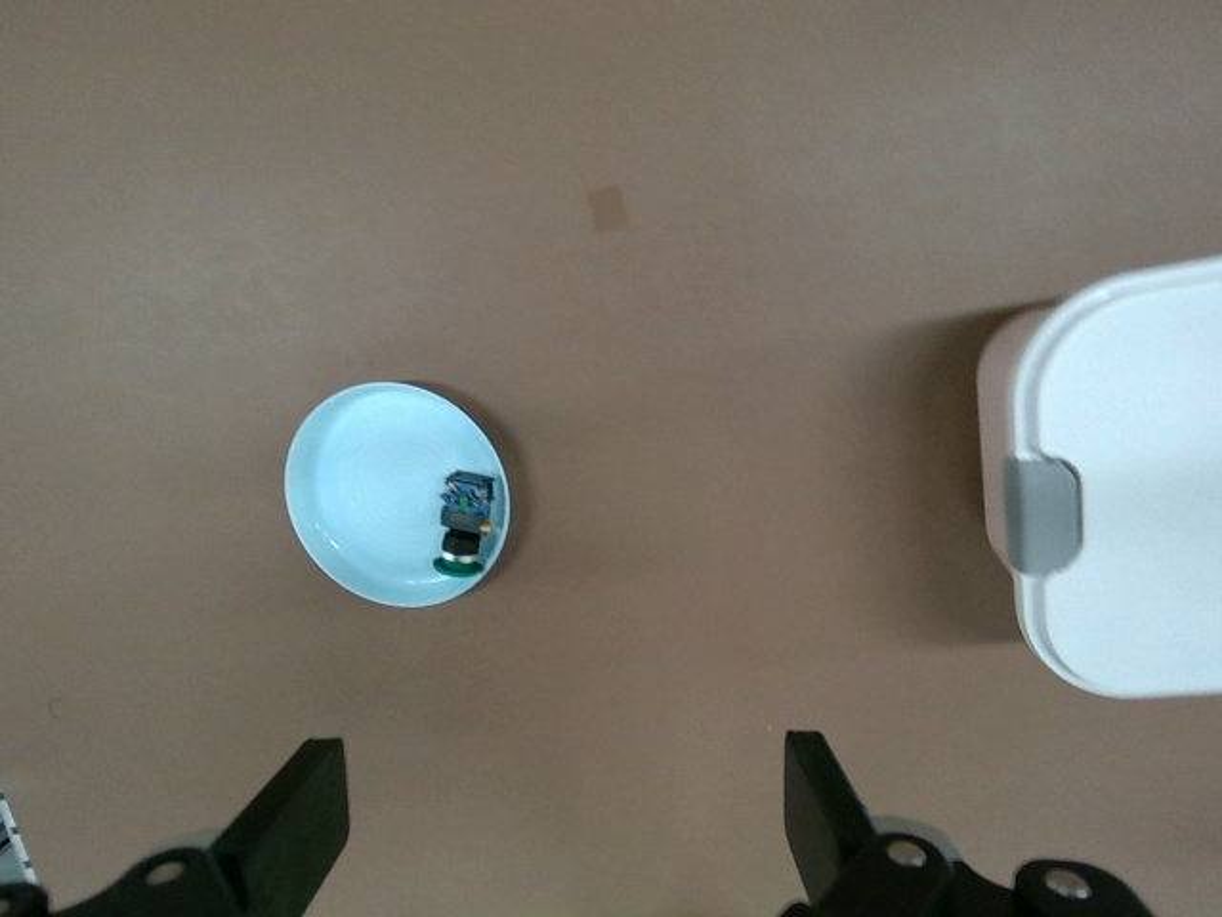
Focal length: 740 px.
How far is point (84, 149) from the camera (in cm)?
56.4
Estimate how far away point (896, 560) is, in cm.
56.6
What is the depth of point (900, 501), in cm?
55.5
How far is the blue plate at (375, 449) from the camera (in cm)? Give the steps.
Real span ~ 18.2 cm
Edge pixels: (397, 383), (397, 604)
Span in the image = 604 - 383 = 221 px
Distance from the camera = focal length * real span / span in the image = 740 * 18.2 / 221 = 60.9 cm
